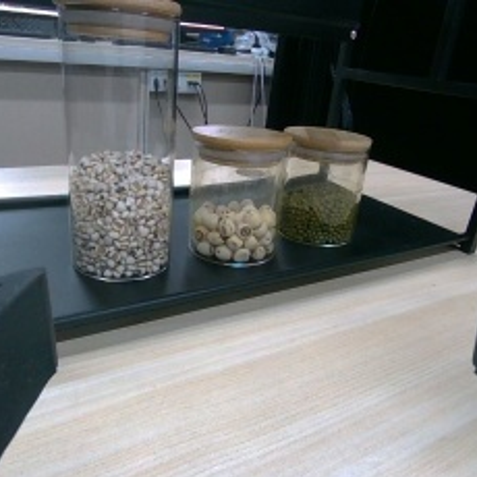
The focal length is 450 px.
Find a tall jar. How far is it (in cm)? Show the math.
Location: (119, 34)
Endpoints: (67, 141), (173, 141)
Size in the image = 173 - 67 = 106 px
Real size ≈ 6.6 cm
Distance = focal length * real size / size in the image = 450 * 6.6 / 106 = 28.0 cm
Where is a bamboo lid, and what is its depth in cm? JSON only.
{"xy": [320, 139], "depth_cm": 38.3}
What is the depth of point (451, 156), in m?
1.133
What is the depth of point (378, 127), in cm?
132.8
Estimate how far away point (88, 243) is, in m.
0.304
